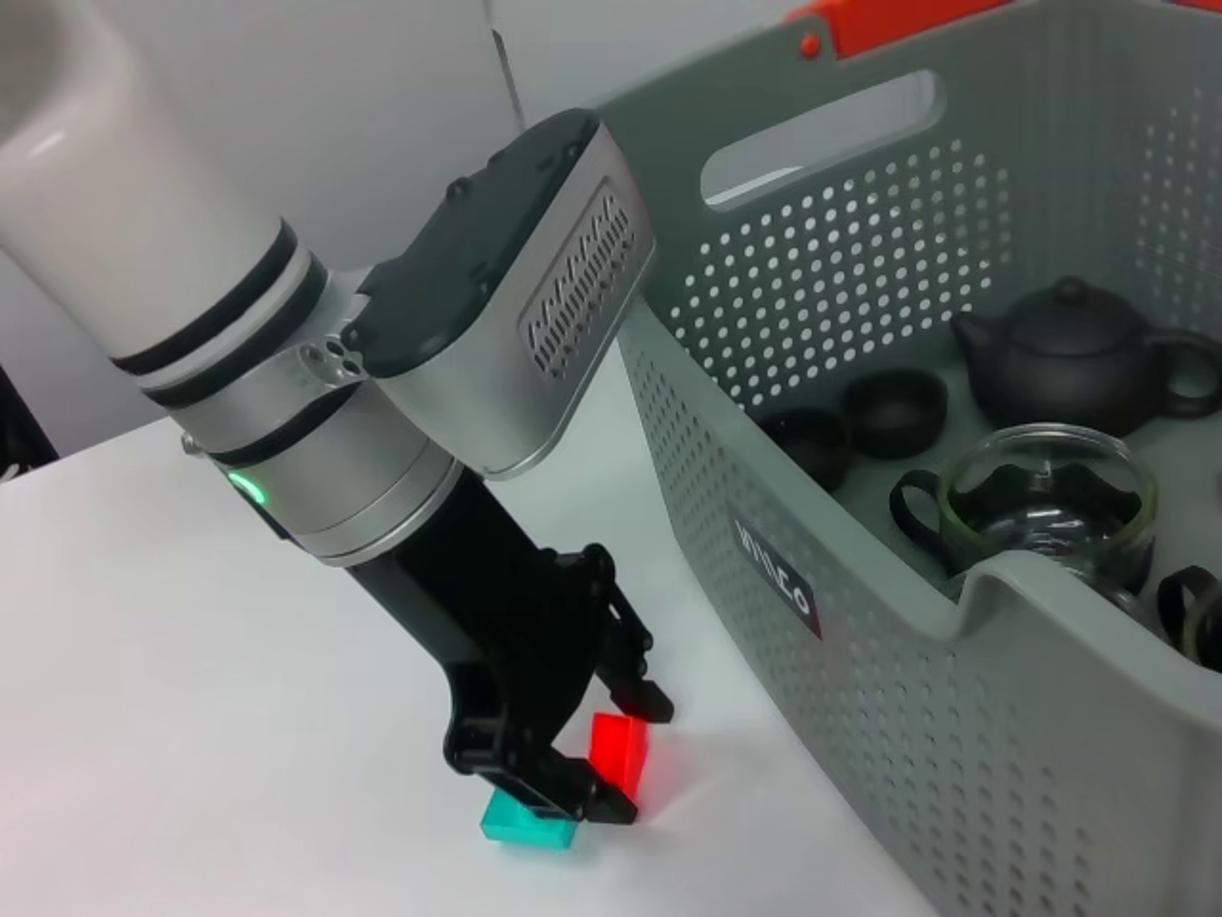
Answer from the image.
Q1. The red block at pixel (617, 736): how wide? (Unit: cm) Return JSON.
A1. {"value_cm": 2.0}

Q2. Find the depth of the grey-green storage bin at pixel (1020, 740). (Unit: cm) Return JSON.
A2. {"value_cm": 24.4}

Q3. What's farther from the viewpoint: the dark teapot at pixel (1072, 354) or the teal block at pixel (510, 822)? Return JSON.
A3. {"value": "dark teapot"}

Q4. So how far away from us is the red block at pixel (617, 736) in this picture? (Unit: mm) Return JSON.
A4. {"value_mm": 408}

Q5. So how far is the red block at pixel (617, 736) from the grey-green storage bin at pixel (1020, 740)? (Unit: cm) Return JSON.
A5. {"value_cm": 18.9}

